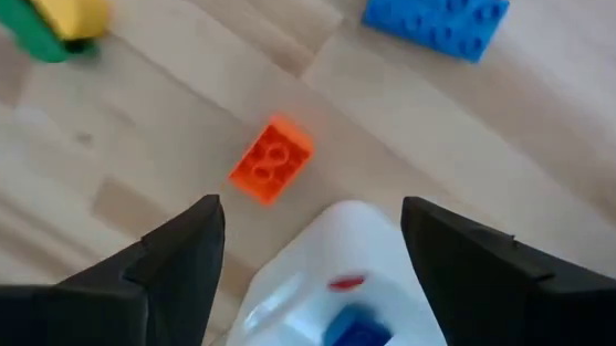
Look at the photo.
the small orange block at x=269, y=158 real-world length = 0.05 metres
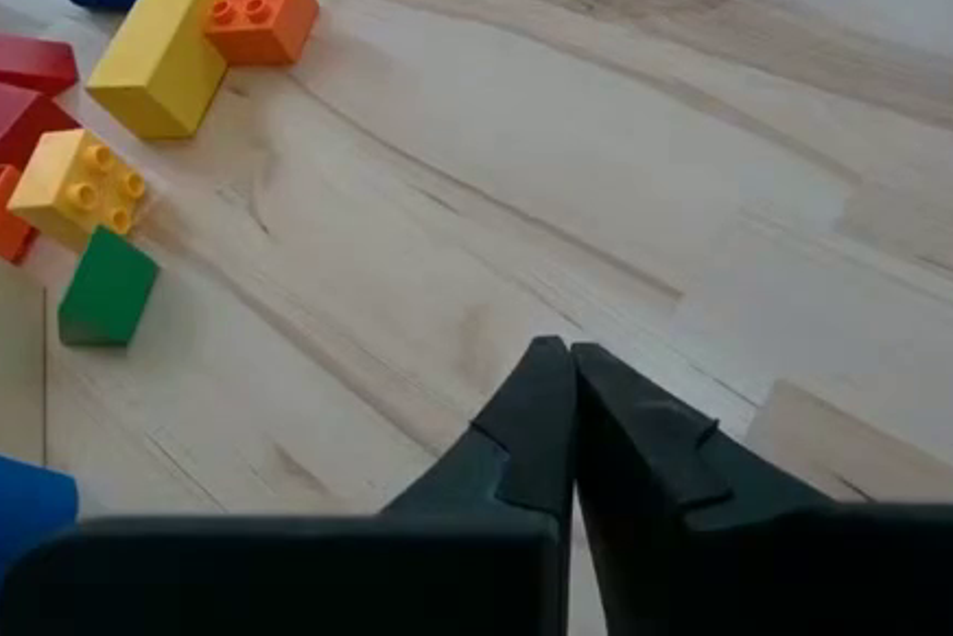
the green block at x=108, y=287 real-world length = 0.04 metres
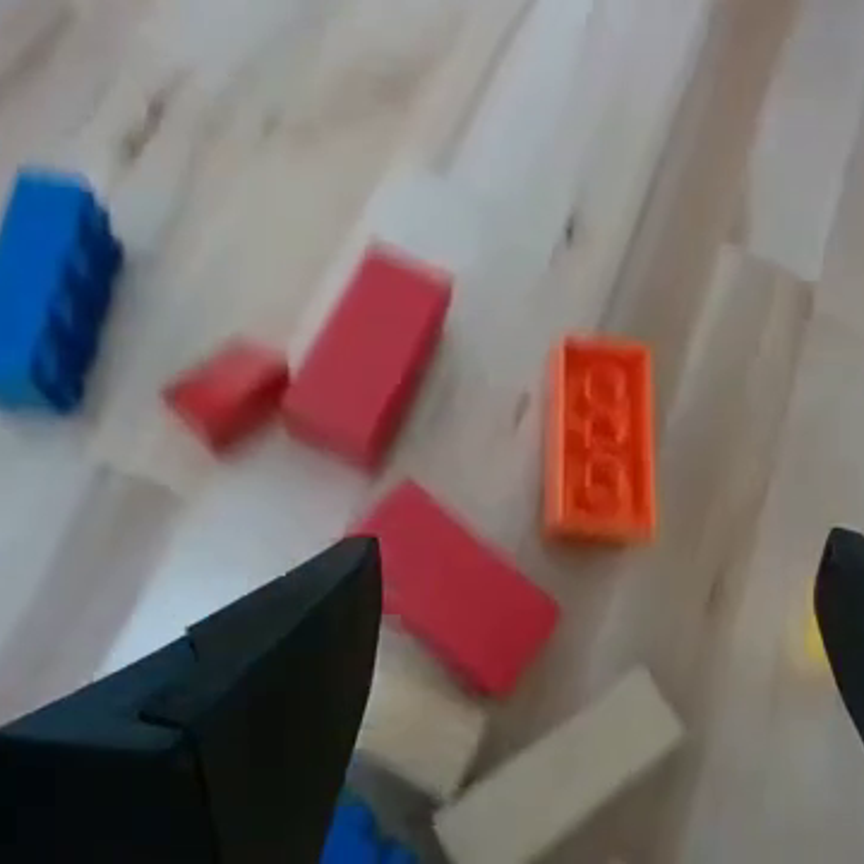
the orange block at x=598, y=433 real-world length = 0.07 metres
